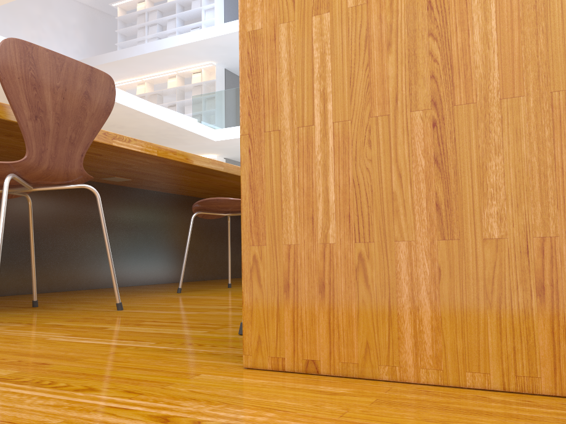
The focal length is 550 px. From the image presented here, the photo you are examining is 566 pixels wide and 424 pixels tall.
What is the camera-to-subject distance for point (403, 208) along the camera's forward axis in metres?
0.63

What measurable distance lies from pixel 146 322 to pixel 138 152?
3.20 ft

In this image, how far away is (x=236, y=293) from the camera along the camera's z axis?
7.34 feet

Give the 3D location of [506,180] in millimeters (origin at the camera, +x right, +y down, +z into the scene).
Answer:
(238, -34, 587)

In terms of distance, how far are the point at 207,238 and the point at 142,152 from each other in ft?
5.51

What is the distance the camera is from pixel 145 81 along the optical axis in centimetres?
1266

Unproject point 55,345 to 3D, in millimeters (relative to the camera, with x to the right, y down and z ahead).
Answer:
(-393, 231, 938)

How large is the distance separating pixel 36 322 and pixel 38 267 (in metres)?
1.30

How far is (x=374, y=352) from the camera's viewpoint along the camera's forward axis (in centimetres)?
64

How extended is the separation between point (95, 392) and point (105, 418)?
0.35ft

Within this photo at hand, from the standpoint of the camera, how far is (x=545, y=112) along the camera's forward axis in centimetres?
57

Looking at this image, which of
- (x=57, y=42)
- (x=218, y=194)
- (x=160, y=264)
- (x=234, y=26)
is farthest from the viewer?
(x=57, y=42)

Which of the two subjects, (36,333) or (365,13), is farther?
(36,333)

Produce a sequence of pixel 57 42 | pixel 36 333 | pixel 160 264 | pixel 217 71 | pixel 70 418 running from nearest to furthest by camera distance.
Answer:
pixel 70 418 < pixel 36 333 < pixel 160 264 < pixel 217 71 < pixel 57 42

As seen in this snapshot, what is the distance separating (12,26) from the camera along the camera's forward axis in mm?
12037

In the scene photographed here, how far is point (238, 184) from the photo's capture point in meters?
3.04

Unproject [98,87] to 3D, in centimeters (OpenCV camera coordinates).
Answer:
(-53, -36, 155)

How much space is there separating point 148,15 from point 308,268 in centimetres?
1347

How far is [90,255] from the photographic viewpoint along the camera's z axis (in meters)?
2.78

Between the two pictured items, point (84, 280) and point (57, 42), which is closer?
point (84, 280)

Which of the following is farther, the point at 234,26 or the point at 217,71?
the point at 217,71

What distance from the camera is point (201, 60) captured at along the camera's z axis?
11.5m

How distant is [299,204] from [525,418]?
343mm
